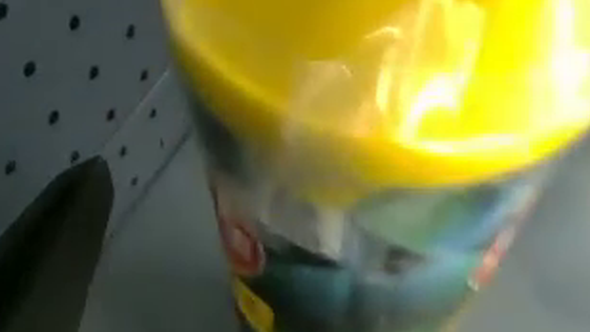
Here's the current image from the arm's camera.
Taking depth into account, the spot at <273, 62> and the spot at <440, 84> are 0.022 meters apart.
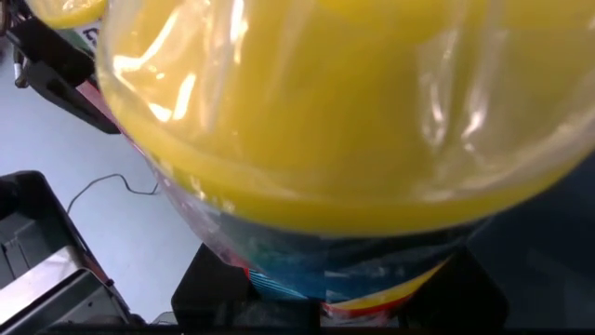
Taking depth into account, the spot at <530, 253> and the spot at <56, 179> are 1.958 meters apart.
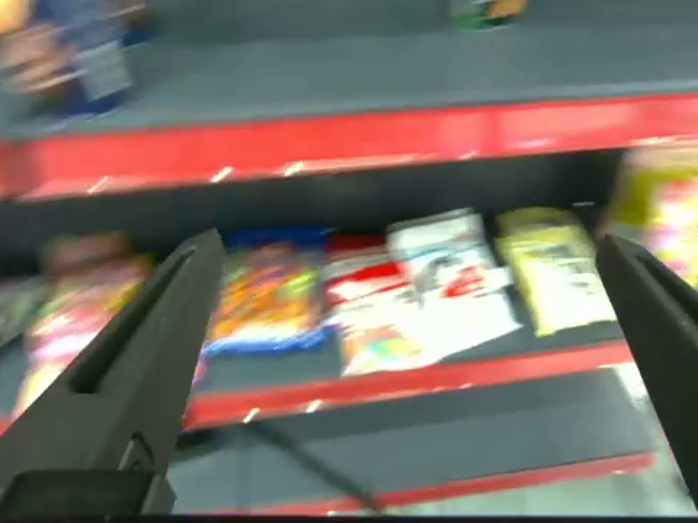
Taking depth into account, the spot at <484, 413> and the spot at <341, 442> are 0.319 meters apart.
